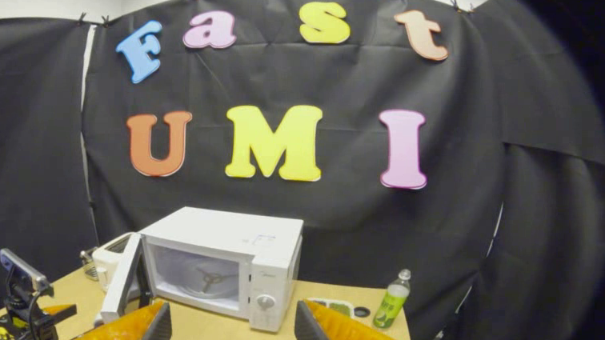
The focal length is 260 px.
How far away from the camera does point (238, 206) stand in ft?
3.154

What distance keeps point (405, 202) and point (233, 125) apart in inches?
28.32

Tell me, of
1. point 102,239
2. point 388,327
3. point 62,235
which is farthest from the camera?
point 102,239

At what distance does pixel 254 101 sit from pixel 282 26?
0.386m

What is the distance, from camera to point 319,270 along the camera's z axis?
938 mm

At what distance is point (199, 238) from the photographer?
58.2cm

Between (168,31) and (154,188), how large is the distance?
832 millimetres

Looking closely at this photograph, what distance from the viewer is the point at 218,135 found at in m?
0.943

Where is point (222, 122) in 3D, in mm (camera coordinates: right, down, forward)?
(-300, -218, 947)

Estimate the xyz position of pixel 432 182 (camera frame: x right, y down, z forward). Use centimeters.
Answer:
(49.0, 3.1, 86.7)

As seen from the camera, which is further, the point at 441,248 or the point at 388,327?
the point at 441,248

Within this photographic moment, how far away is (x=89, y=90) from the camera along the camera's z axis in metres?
0.914

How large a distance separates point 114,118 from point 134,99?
157 millimetres

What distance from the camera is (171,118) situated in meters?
0.916

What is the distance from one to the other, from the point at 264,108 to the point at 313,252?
0.642 meters

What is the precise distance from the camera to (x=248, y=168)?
954 mm

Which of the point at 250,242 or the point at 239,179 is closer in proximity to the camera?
the point at 250,242

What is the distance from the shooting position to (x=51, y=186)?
27.99 inches

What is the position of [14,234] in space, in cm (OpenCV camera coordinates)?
(-115.6, 25.0, 50.8)

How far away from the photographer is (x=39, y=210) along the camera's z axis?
635 mm

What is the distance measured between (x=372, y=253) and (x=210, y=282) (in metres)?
0.605

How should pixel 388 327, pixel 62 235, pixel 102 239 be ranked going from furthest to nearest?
pixel 102 239, pixel 62 235, pixel 388 327
